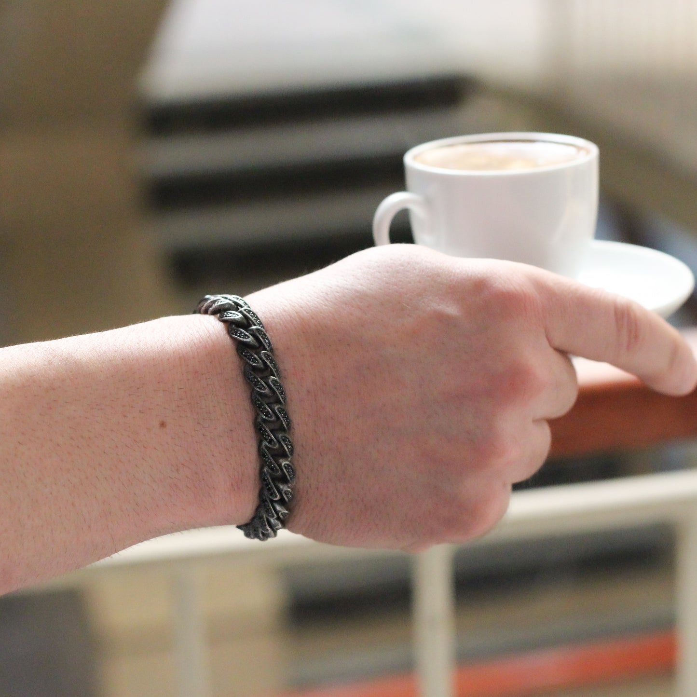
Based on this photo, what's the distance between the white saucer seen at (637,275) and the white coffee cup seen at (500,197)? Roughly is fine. The white saucer seen at (637,275) and the white coffee cup seen at (500,197) are 78 millimetres apart.
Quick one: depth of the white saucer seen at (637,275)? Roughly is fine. In this image, the depth of the white saucer seen at (637,275) is roughly 529 millimetres.
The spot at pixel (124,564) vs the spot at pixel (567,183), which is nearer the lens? For the spot at pixel (124,564) versus the spot at pixel (567,183), closer to the camera is the spot at pixel (567,183).
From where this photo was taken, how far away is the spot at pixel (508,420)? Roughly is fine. The camera's distance to the spot at pixel (508,420) comes out to 464 millimetres.
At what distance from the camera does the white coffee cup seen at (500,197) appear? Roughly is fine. Measured from the camera, the white coffee cup seen at (500,197) is 492 millimetres away.
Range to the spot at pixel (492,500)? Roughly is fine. The camera is separated from the spot at pixel (492,500) by 474 millimetres.
